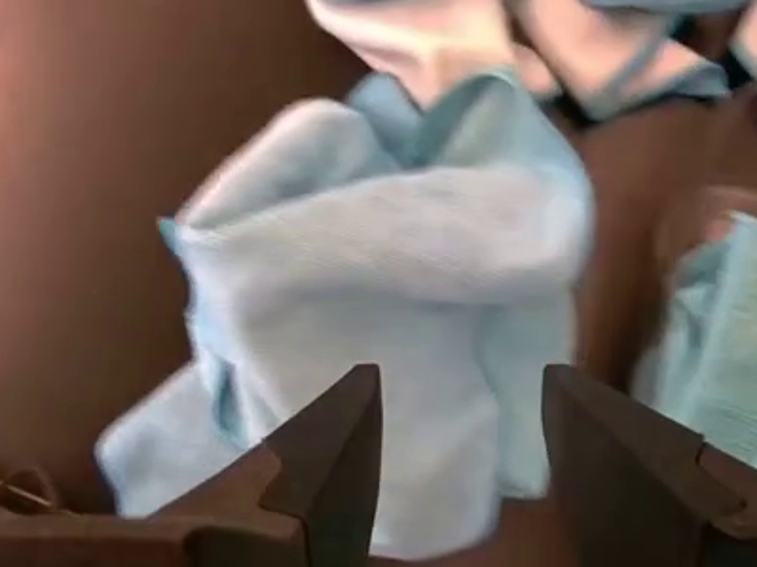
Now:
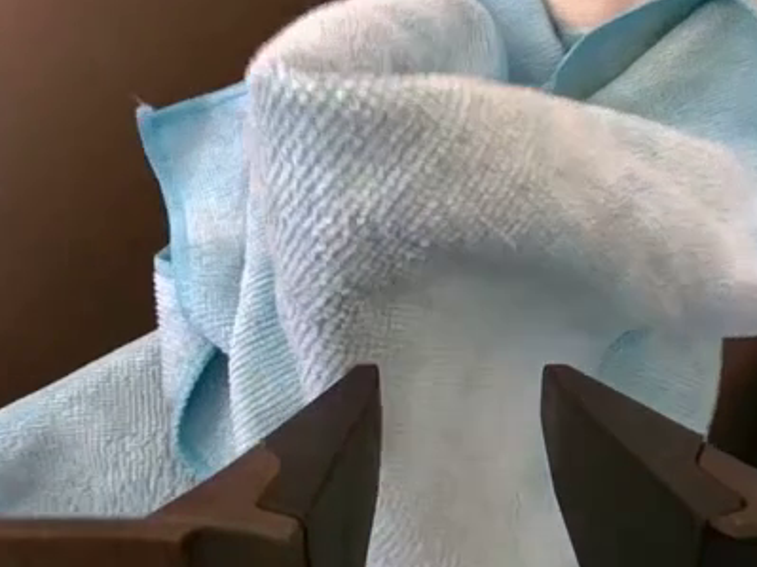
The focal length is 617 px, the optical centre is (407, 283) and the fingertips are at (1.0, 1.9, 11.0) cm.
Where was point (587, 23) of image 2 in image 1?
[429, 103]
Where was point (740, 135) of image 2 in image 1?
[536, 159]
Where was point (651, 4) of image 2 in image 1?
[456, 88]
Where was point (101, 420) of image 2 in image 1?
[175, 420]
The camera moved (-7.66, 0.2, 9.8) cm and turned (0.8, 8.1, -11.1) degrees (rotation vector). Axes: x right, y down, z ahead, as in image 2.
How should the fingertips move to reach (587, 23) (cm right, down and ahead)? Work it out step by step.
In image 1: (429, 103)
Lens distortion: small
Corrected for the turn = (429, 103) rotated by (-0.8, -8.1, 11.1) degrees = (376, 111)
Parallax in x = 376 − 587 = -211 px
Pixels from centre = 376 − 407 = -31 px
Depth = (focal length × move right − pixels from centre × move ahead) / parallax = (617 × (-7.66) − (-31) × 9.8) / (-211) = (-4726.22 − (-303.8)) / (-211) = -4422.42 / (-211) = 21.0 cm
Right of the camera = (x − centre x) × depth / focal length = (587 − 407) × 21.0 / 617 = 6.1 cm
Down from the camera = (y − centre y) × depth / focal length = (23 − 283) × 21.0 / 617 = -8.8 cm
Offset = (right, down, depth) − fingertips = (6.1, -8.8, 21.0) − (1.0, 1.9, 11.0) = (5.1, -10.7, 10.0) cm
If I closed now, would that point be between the fingertips? no
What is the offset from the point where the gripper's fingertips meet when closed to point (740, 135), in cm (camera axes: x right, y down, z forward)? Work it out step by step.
In image 1: (536, 159)
Lens distortion: small
Corrected for the turn = (536, 159) rotated by (-0.8, -8.1, 11.1) degrees = (467, 189)
Parallax in x = 467 − 740 = -273 px
Pixels from centre = 467 − 407 = 60 px
Depth = (focal length × move right − pixels from centre × move ahead) / parallax = (617 × (-7.66) − 60 × 9.8) / (-273) = (-4726.22 − 588) / (-273) = -5314.22 / (-273) = 19.5 cm
Right of the camera = (x − centre x) × depth / focal length = (740 − 407) × 19.5 / 617 = 10.5 cm
Down from the camera = (y − centre y) × depth / focal length = (135 − 283) × 19.5 / 617 = -4.7 cm
Offset = (right, down, depth) − fingertips = (10.5, -4.7, 19.5) − (1.0, 1.9, 11.0) = (9.5, -6.6, 8.5) cm
If I closed now, would that point be between the fingertips? no
